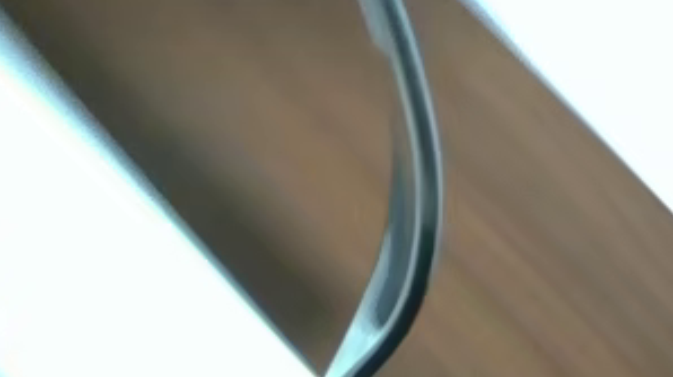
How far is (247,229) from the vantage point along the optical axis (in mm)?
329

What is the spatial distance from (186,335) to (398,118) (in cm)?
15.2

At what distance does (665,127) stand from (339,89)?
0.157 meters

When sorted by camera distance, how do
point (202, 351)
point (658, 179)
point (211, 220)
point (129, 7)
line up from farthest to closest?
point (658, 179), point (129, 7), point (211, 220), point (202, 351)

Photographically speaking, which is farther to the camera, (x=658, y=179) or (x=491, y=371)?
(x=658, y=179)

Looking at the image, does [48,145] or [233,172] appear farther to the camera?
[233,172]

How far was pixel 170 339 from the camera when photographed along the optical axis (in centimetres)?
30.3

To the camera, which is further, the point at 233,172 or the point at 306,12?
the point at 306,12

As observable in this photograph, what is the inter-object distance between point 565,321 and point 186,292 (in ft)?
0.609

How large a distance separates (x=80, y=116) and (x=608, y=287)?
263mm

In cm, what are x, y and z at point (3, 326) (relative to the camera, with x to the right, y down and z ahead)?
(-13.5, 5.6, 29.0)

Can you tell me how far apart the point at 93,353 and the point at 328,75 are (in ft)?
0.555

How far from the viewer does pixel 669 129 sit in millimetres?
355

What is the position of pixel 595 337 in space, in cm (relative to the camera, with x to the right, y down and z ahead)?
(12.2, 7.1, 35.1)

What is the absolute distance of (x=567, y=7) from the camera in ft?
1.158

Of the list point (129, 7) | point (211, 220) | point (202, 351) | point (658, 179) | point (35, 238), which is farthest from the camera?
point (658, 179)

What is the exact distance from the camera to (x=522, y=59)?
39.1 cm

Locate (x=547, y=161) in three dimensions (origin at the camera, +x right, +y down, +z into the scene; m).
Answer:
(0.106, -0.014, 0.375)

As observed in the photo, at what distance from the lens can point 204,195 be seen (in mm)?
329

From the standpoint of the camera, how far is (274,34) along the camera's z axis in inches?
14.26

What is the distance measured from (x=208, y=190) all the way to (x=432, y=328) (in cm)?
11.9

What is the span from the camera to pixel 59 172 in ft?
0.885

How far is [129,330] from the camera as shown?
0.301 m
